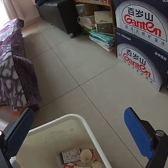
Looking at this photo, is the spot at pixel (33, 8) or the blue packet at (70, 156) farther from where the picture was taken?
spot at pixel (33, 8)

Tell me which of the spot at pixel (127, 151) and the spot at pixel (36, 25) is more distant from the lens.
spot at pixel (36, 25)

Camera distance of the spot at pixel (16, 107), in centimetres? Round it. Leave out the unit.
42

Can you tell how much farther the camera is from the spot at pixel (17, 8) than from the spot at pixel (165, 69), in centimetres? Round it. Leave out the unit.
111

